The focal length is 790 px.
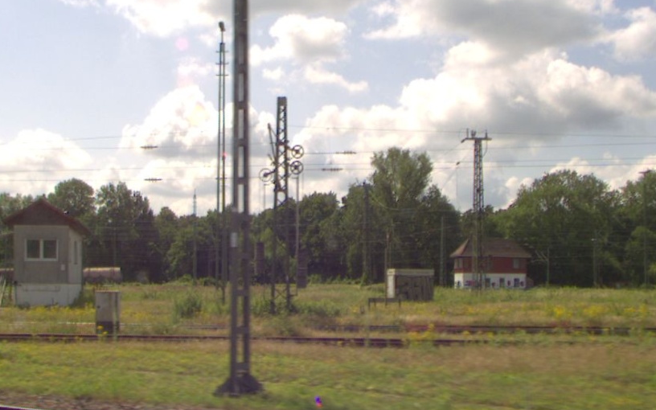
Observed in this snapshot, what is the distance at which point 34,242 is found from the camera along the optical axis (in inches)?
2041

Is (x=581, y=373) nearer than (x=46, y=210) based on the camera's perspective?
Yes

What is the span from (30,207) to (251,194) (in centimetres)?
3759

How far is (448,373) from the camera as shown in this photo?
1302cm

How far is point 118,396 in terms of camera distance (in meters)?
10.4

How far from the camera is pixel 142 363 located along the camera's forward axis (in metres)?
14.2

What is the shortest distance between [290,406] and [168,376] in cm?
370

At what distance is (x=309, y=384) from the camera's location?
11673 millimetres

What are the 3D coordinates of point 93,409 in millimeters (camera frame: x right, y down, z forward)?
(-3017, 2519, 9797)

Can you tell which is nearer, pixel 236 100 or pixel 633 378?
pixel 236 100

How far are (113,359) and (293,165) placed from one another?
1931 centimetres

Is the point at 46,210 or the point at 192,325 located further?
the point at 46,210

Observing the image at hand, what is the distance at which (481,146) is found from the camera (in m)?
62.5

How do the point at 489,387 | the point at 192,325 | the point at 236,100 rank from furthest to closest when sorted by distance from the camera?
the point at 192,325, the point at 489,387, the point at 236,100

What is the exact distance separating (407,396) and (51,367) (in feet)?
20.1

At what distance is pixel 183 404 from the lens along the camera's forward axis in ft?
33.1

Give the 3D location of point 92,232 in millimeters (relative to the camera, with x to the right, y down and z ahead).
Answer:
(-16395, 1796, 53641)

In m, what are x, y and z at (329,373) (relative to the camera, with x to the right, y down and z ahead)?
(0.01, 2.63, 12.72)

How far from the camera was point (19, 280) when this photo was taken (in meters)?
44.7

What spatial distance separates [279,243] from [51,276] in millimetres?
18515

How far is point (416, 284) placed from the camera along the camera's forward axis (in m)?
58.6

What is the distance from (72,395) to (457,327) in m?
19.8

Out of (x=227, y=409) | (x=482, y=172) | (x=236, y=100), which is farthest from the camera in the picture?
(x=482, y=172)
